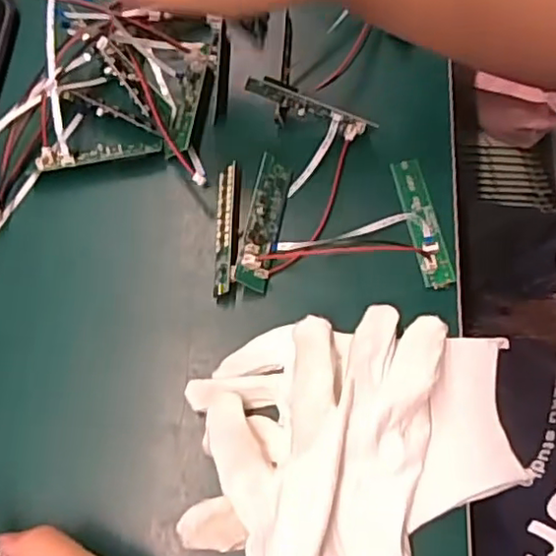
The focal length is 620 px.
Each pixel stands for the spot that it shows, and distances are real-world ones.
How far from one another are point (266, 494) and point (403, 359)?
0.096 meters

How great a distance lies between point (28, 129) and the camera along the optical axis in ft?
1.239

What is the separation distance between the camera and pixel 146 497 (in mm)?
332

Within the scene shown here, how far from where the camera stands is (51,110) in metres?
0.379

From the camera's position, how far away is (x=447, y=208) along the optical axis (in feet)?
1.222

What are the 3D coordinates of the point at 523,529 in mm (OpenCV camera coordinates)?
(114, 117, 289)

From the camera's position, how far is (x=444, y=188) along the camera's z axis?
377mm

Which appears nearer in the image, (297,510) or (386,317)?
(297,510)

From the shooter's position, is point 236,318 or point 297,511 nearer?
point 297,511

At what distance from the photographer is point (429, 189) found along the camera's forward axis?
0.377 metres

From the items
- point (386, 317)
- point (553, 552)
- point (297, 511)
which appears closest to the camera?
point (553, 552)

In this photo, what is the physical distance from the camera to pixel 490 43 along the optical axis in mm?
332

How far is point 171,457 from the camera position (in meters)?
0.332

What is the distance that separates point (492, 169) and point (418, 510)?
2.599 feet

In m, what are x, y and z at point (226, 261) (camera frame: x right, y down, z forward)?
(-0.029, -0.010, 0.356)

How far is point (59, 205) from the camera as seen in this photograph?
388mm

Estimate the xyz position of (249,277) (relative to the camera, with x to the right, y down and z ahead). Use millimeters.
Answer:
(-16, -1, 354)

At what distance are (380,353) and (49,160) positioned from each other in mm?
232

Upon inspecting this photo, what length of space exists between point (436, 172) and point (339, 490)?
19.7 centimetres

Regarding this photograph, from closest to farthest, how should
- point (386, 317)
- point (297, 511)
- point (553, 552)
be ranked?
point (553, 552), point (297, 511), point (386, 317)

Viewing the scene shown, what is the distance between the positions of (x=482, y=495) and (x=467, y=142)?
802mm

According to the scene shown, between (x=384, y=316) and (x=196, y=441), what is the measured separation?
121mm

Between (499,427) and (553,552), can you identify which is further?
(499,427)
